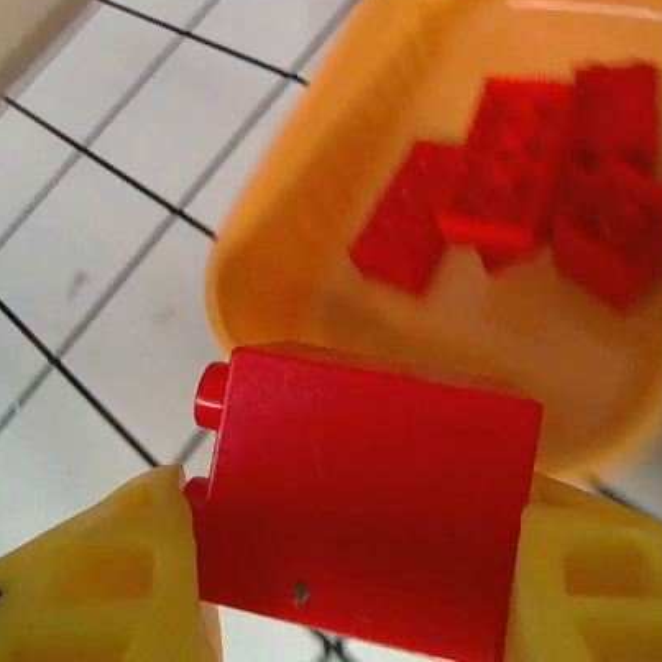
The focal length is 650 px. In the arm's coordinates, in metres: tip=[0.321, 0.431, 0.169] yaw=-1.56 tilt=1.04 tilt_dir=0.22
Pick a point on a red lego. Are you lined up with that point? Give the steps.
Red lego: pixel (365, 516)
Going straight down, the gripper lands at: (350, 514)
Offset right in the image ≈ 0.009 m
Offset up in the image ≈ -0.004 m
Image right, in the arm's axes = (cos(yaw), sin(yaw)) = (cos(-1.56), sin(-1.56)) = (0.011, -1.000)
Image up, in the arm's axes = (-sin(yaw), cos(yaw)) = (1.000, 0.011)
Move = offset right × image right + offset up × image up = 0.009 × (0.011, -1.000) + (-0.004) × (1.000, 0.011) = (-0.004, -0.009) m
New position = tip + move = (0.321, 0.431) + (-0.004, -0.009) = (0.317, 0.422) m
Distance to move = √((-0.004)² + (-0.009)²) = 0.010 m
Lined up (within 0.02 m)? 0.010 < 0.02, so yes
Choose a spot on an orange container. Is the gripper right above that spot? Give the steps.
Orange container: pixel (289, 188)
Going straight down, the gripper lands at: (350, 514)
Offset right in the image ≈ -0.056 m
Offset up in the image ≈ 0.148 m
Image right, in the arm's axes = (cos(yaw), sin(yaw)) = (cos(-1.56), sin(-1.56)) = (0.011, -1.000)
Image up, in the arm's axes = (-sin(yaw), cos(yaw)) = (1.000, 0.011)
Move = offset right × image right + offset up × image up = -0.056 × (0.011, -1.000) + 0.148 × (1.000, 0.011) = (0.147, 0.058) m
New position = tip + move = (0.321, 0.431) + (0.147, 0.058) = (0.468, 0.489) m
Distance to move = √(0.147² + 0.058²) = 0.158 m
Lined up (within 0.02 m)? 0.158 ≥ 0.02, so no
